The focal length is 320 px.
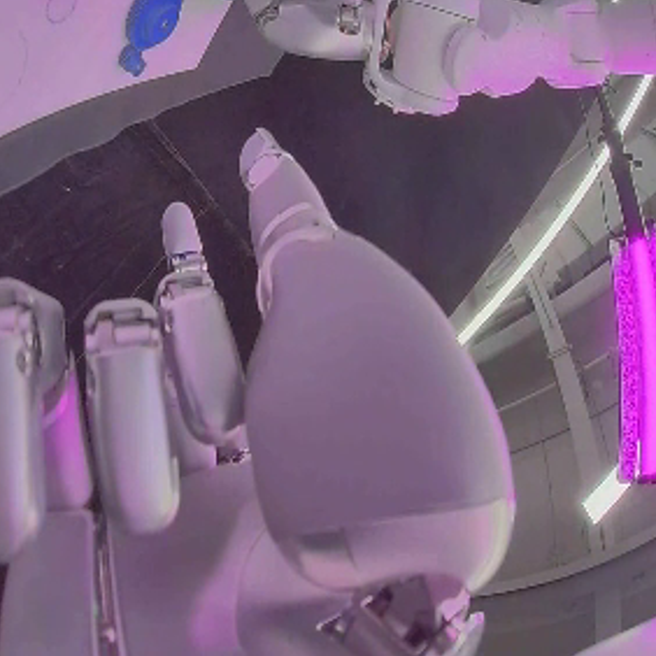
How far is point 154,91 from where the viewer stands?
0.988ft

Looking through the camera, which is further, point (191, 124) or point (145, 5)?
point (191, 124)

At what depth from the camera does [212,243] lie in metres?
0.82

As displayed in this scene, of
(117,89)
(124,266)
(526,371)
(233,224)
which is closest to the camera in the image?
(117,89)

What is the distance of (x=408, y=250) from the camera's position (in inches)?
46.54

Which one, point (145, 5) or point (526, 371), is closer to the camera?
point (145, 5)

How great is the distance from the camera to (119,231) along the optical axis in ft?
2.10

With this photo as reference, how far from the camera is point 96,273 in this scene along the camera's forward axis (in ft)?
1.99

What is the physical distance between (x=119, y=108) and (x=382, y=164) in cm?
93.4

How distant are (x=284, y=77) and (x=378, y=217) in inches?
20.07

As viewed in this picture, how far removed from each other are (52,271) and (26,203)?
140 millimetres

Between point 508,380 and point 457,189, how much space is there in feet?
6.57

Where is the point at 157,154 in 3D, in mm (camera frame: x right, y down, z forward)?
(-445, -363, 688)

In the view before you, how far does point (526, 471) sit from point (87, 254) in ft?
10.07

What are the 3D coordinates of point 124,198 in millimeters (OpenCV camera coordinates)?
(-502, -251, 640)

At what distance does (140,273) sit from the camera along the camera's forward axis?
0.70 meters

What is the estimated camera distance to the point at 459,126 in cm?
103.4

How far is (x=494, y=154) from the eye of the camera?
43.15 inches

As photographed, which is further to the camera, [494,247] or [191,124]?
[494,247]

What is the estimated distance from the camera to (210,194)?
0.82 meters

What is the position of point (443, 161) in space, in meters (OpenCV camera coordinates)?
(0.445, -0.478, 1.076)

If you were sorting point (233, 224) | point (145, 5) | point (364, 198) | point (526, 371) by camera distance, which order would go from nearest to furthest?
point (145, 5)
point (233, 224)
point (364, 198)
point (526, 371)

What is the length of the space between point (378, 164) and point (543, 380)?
2.41 meters
